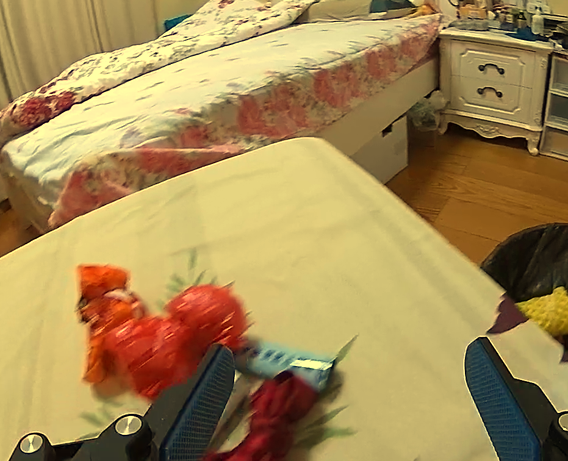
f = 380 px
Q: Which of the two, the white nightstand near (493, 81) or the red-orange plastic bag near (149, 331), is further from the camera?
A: Of the white nightstand near (493, 81) and the red-orange plastic bag near (149, 331), the one with the larger depth is the white nightstand.
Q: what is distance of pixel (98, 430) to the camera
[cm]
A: The distance between the lens and pixel (98, 430) is 17.6 cm.
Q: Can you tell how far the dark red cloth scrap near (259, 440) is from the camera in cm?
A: Looking through the camera, the dark red cloth scrap near (259, 440) is about 14.0 cm away.
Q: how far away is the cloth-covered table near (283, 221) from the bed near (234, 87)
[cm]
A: The direct distance between the bed near (234, 87) and the cloth-covered table near (283, 221) works out to 59.8 cm.
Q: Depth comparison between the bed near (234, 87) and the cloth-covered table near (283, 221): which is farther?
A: Ranking the bed near (234, 87) and the cloth-covered table near (283, 221) by depth, the farther comes out as the bed.
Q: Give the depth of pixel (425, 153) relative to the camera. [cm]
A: From where the picture was taken, pixel (425, 153) is about 163.4 cm away.
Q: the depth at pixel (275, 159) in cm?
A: From the viewpoint of this photo, pixel (275, 159) is 38.7 cm away.
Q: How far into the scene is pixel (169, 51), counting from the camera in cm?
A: The range from the camera to pixel (169, 51) is 137.9 cm.
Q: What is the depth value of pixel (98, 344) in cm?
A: From the viewpoint of this photo, pixel (98, 344) is 19.6 cm away.
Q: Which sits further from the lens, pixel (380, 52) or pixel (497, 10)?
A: Given pixel (497, 10) and pixel (380, 52), the farther one from the lens is pixel (497, 10).
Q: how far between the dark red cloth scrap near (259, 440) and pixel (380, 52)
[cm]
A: The segment joining the dark red cloth scrap near (259, 440) and pixel (380, 52) has a length of 127.8 cm.
